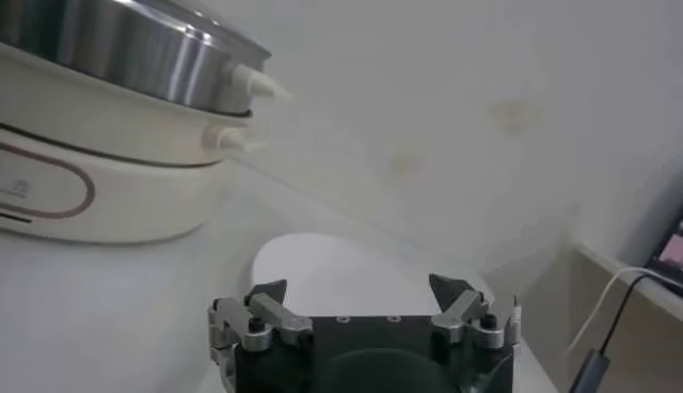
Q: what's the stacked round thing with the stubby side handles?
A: An electric cooker or steamer
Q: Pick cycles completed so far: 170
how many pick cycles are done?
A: 170 cycles
Q: Does the steamer at x=139, y=53 lie farther from the camera than point x=662, y=59? Return a boolean.
A: false
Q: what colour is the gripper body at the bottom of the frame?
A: Black
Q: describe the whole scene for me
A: A cream and metal cooking appliance sits on a white surface at the left, against a pale wall with a couple of brownish stains. A gripper with metal-linked fingers is at the bottom, in front of a round white object. Cables and part of a dark item are at the right edge.
